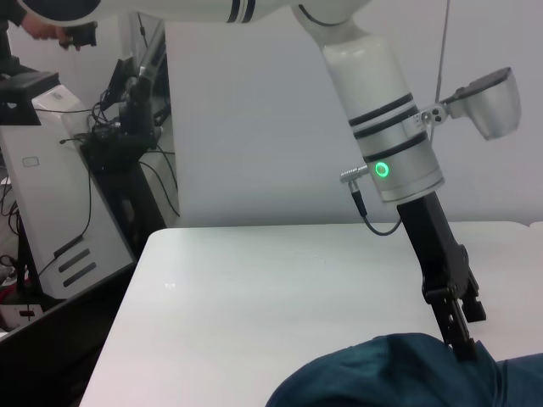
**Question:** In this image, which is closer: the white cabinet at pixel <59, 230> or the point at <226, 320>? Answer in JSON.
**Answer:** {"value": "point at <226, 320>"}

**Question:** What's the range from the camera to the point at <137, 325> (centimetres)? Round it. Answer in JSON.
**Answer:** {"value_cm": 58}

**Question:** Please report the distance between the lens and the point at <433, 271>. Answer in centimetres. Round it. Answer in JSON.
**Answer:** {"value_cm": 47}

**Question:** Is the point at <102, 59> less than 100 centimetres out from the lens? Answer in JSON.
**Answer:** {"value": false}

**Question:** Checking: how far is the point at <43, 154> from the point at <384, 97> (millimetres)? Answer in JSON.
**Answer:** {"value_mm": 1464}

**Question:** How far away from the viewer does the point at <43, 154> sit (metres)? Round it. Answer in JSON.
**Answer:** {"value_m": 1.64}

